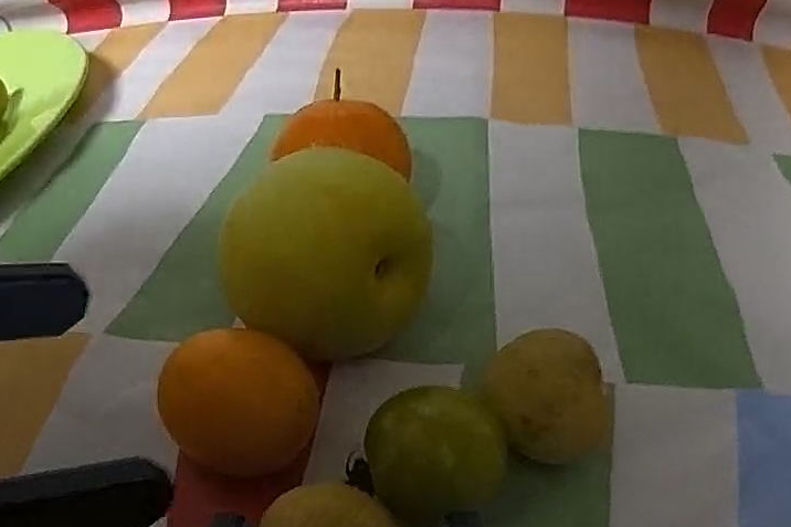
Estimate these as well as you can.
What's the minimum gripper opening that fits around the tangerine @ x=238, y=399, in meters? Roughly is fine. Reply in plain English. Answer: From the image, the width of the tangerine @ x=238, y=399 is estimated at 0.03 m.
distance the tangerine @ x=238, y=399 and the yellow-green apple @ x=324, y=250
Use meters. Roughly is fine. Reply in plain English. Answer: The distance of the tangerine @ x=238, y=399 from the yellow-green apple @ x=324, y=250 is about 0.03 m.
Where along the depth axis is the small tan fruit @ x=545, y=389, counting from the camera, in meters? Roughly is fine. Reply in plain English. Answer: The distance from the camera to the small tan fruit @ x=545, y=389 is 0.13 m.
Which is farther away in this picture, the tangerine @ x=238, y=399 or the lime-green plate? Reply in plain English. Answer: As for the tangerine @ x=238, y=399 and the lime-green plate, the farther away is the lime-green plate.
